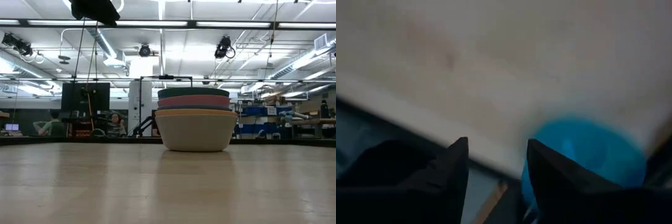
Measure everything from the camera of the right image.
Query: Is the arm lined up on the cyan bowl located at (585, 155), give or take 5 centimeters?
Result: nope
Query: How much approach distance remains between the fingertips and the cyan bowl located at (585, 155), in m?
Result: about 0.097 meters
